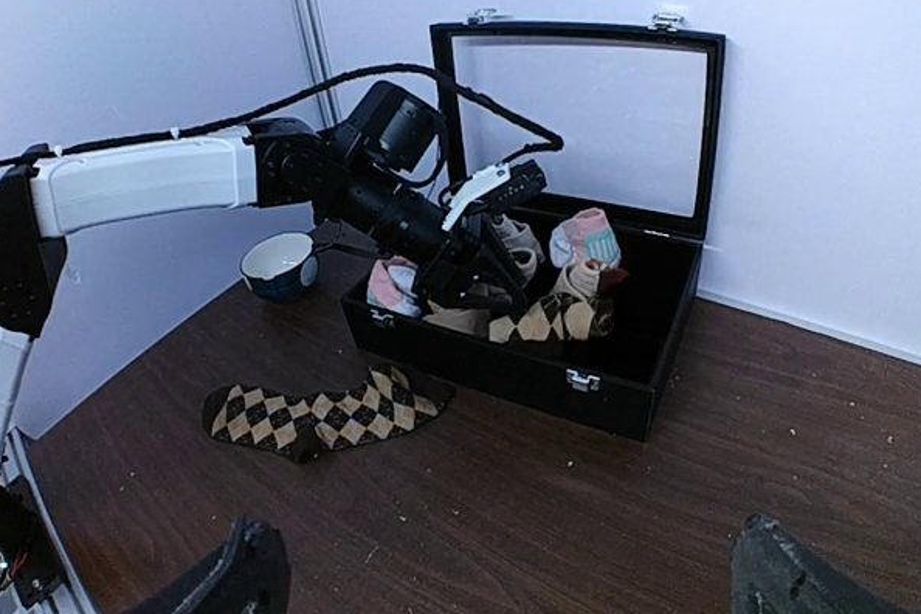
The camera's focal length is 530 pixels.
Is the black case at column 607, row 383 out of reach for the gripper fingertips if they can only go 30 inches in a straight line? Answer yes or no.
No

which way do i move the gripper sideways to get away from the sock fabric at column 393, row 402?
Right

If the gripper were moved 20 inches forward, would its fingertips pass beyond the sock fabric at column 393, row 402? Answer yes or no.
Yes

